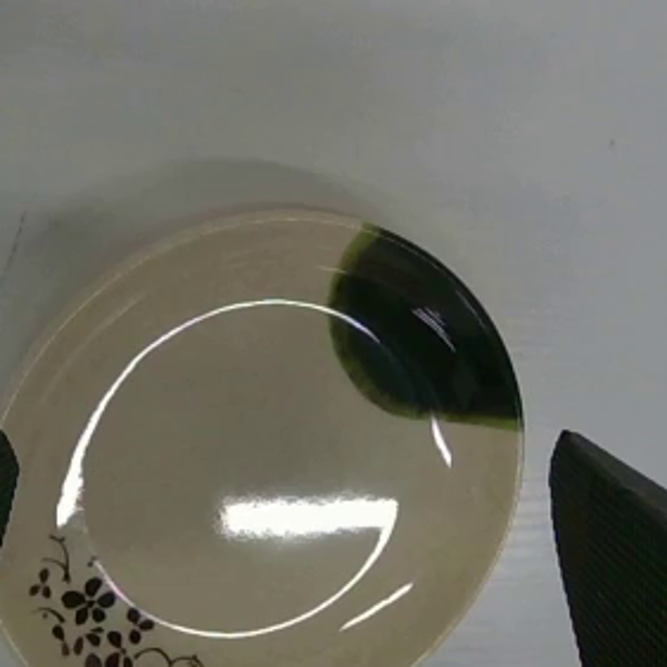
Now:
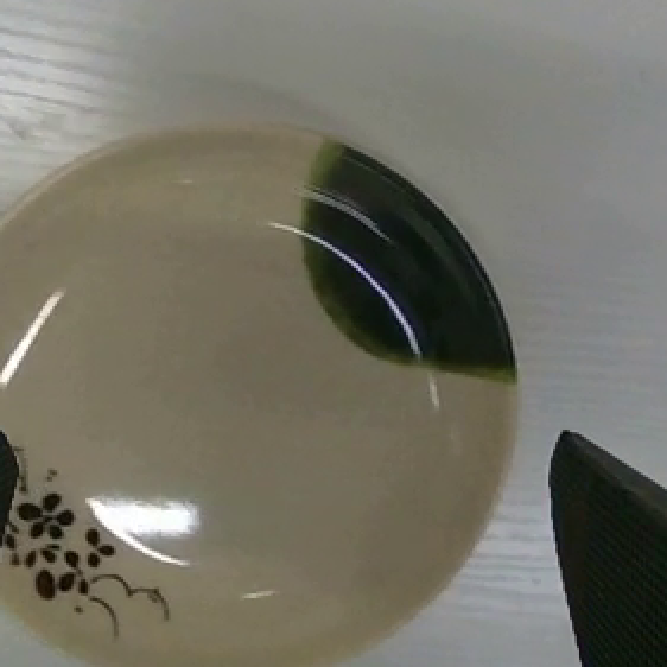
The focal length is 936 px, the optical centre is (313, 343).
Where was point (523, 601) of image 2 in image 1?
[512, 617]
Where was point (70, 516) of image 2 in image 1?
[110, 597]
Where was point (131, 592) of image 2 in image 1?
[172, 662]
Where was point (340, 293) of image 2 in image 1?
[362, 359]
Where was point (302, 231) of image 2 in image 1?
[328, 308]
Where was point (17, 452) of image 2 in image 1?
[58, 539]
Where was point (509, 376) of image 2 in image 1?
[516, 424]
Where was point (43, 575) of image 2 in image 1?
[91, 660]
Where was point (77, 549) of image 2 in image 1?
[119, 628]
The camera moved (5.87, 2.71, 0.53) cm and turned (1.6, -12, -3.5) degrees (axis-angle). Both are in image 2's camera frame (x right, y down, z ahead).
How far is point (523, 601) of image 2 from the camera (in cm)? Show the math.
In image 1: (512, 617)
Lens distortion: small
With the camera's turn undone = (512, 617) rotated by (-1.6, 12, 3.5) degrees = (713, 685)
Shift in x = 713 − 523 = 190 px
Pixels from centre = 713 − 313 = 400 px
Depth = (focal length × move right − pixels from centre × move ahead) / shift = (936 × 5.87 − 400 × 0.53) / 190 = (5494.32 − 212) / 190 = 5282.32 / 190 = 27.8 cm
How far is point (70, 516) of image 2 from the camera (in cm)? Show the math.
In image 1: (110, 597)
Lens distortion: small
With the camera's turn undone = (110, 597) rotated by (-1.6, 12, 3.5) degrees = (293, 612)
Shift in x = 293 − 70 = 223 px
Pixels from centre = 293 − 313 = -20 px
Depth = (focal length × move right − pixels from centre × move ahead) / shift = (936 × 5.87 − (-20) × 0.53) / 223 = (5494.32 − (-10.6)) / 223 = 5504.92 / 223 = 24.7 cm
